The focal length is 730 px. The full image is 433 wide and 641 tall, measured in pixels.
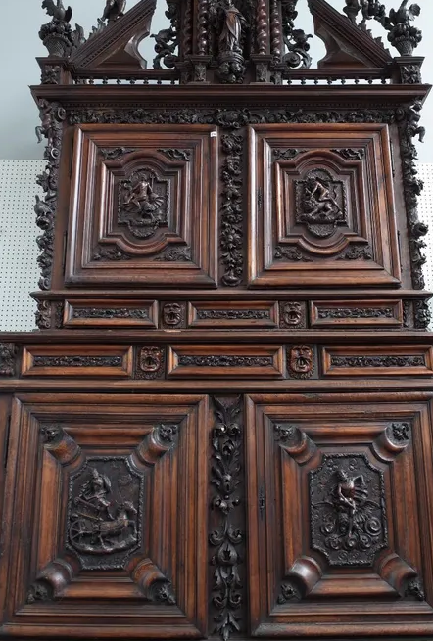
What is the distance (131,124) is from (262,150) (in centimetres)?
59

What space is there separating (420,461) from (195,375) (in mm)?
882

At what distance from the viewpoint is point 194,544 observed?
102 inches

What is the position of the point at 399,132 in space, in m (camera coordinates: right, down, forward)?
(0.81, -0.84, 3.19)

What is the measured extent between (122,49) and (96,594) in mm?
2343

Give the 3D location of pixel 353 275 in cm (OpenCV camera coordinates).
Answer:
(56, -18, 295)

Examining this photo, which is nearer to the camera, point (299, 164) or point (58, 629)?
point (58, 629)

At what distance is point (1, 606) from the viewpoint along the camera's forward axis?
2527mm

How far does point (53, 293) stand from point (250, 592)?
4.39 feet

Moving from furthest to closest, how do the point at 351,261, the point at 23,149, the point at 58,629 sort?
the point at 23,149, the point at 351,261, the point at 58,629

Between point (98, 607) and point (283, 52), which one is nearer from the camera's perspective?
point (98, 607)

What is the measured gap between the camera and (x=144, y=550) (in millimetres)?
2593

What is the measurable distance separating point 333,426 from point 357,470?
0.18 m

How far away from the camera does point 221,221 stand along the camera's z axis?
3024 mm

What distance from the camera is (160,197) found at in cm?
305

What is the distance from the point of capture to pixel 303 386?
2.71m

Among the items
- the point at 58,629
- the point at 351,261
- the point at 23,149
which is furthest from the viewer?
the point at 23,149

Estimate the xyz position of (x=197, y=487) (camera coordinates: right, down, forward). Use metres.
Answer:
(-0.07, 0.60, 2.64)

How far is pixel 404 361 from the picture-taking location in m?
2.77

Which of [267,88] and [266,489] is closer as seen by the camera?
[266,489]

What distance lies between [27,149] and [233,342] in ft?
6.46

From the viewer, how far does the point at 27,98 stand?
4.10 meters

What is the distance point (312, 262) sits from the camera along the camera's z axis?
117 inches
